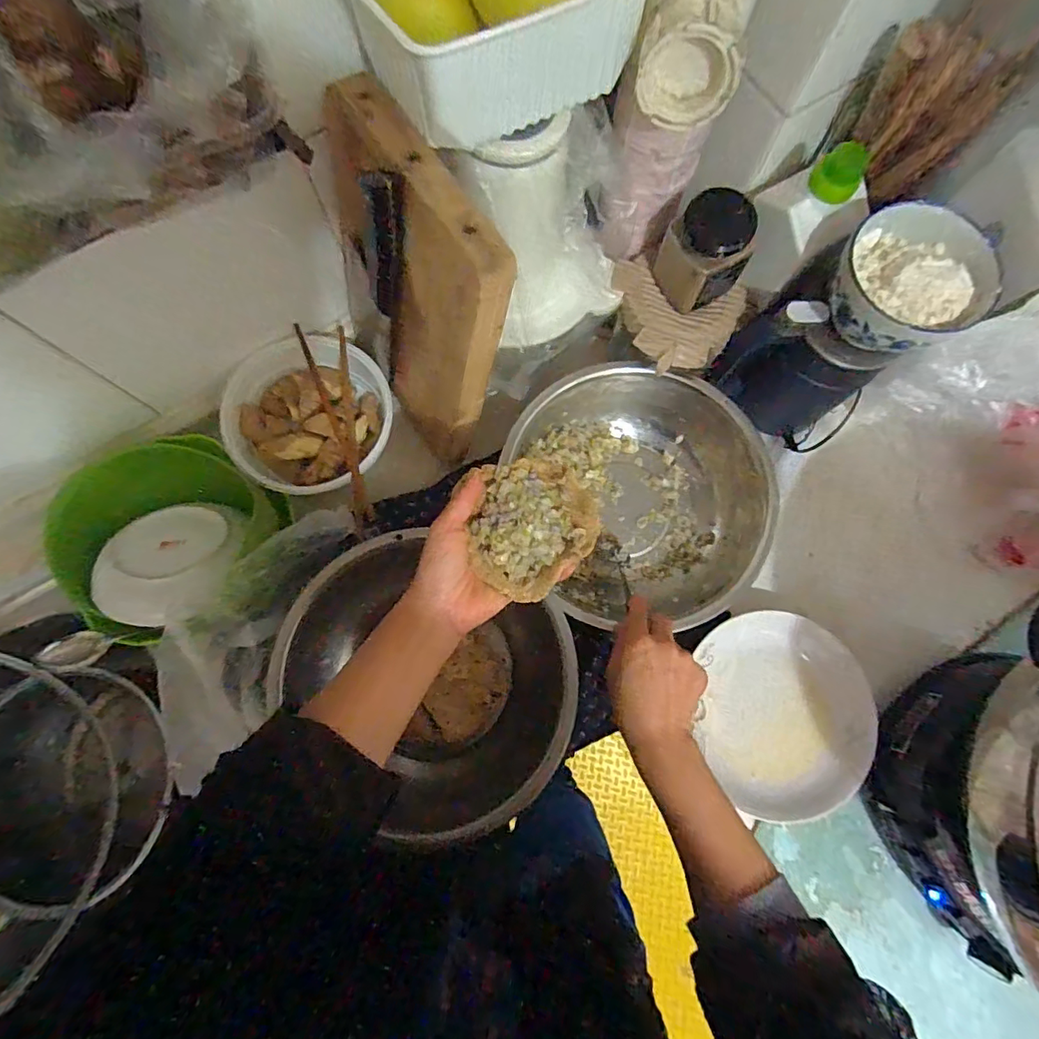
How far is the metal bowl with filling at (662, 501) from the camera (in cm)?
53.3
